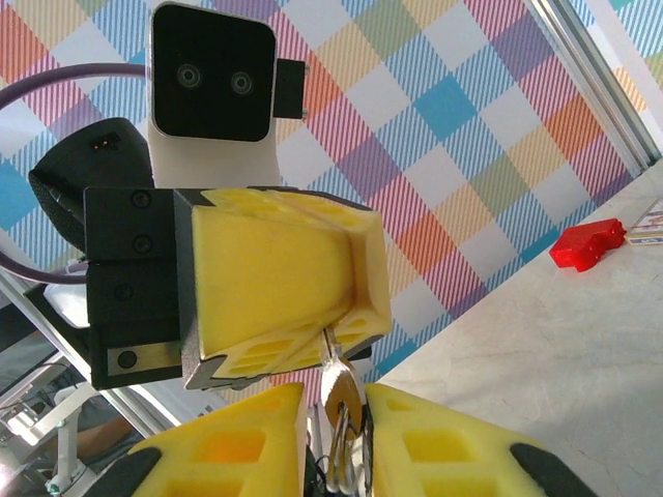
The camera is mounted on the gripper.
What's the camera depth reading for the spoon seen at (342,404) (centimeters)? Round it. Write numbers in words.
nine centimetres
What's the camera depth reading for point (526,36) (centimeters)? Round it. Write numbers in words.
seventy-two centimetres
What's the camera depth reading for point (91,272) (centimeters)? Round it. Write numbers in words.
thirteen centimetres
What's the camera depth reading for point (628,31) (centimeters)? Round it. Write numbers in words.
sixty-four centimetres
